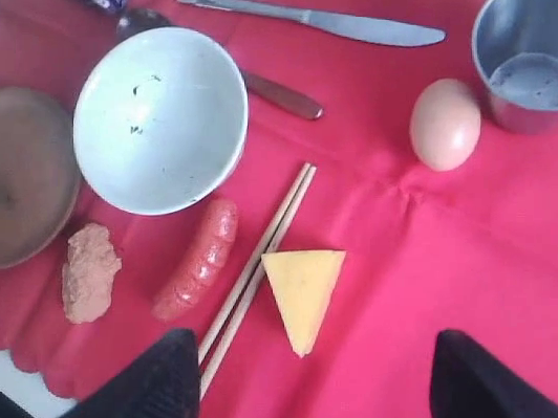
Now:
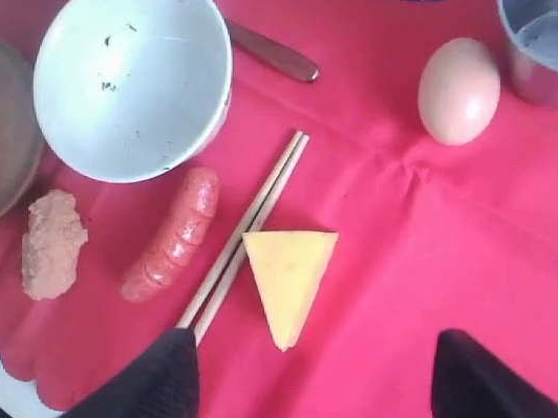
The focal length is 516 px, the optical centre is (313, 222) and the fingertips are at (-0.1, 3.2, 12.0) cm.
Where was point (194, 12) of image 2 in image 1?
[213, 64]
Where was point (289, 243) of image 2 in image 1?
[303, 261]
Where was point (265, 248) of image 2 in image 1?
[282, 266]
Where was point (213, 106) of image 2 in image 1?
[232, 145]
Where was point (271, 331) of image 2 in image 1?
[289, 340]
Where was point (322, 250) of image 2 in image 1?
[332, 266]
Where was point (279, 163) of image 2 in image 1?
[290, 193]
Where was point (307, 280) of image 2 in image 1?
[320, 293]
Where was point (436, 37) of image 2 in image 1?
[425, 77]
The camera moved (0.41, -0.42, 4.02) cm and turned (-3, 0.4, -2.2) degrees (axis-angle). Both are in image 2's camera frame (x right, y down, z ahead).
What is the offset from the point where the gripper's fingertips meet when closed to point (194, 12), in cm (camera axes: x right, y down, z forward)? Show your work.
Match in image 1: (213, 64)
Lens distortion: small
Without the rotation = (213, 64) rotated by (3, -0.4, 2.2) degrees = (214, 30)
Disparity in x = 214 − 194 = 20 px
Pixels from centre = 214 − 313 = -99 px
Depth = (focal length × move right − pixels from centre × move ahead) / disparity = (516 × 0.41 − (-99) × 4.02) / 20 = (211.56 − (-397.98)) / 20 = 609.54 / 20 = 30.5 cm
Right of the camera = (x − centre x) × depth / focal length = (194 − 313) × 30.5 / 516 = -7.0 cm
Down from the camera = (y − centre y) × depth / focal length = (12 − 222) × 30.5 / 516 = -12.4 cm
Offset = (right, down, depth) − fingertips = (-7.0, -12.4, 30.5) − (-0.1, 3.2, 12.0) = (-6.9, -15.6, 18.5) cm
Would closing now pinch that exact spot? no
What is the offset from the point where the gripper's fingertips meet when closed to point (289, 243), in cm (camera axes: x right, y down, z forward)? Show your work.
Match in image 1: (303, 261)
Lens distortion: small, but the parallax is too slight for a reliable depth
Estimated depth ≈ 28.8 cm
Right of the camera = (x − centre x) × depth / focal length = (289 − 313) × 28.8 / 516 = -1.3 cm
Down from the camera = (y − centre y) × depth / focal length = (243 − 222) × 28.8 / 516 = 1.2 cm
Offset = (right, down, depth) − fingertips = (-1.3, 1.2, 28.8) − (-0.1, 3.2, 12.0) = (-1.2, -2.0, 16.8) cm
Would closing now pinch that exact spot? no
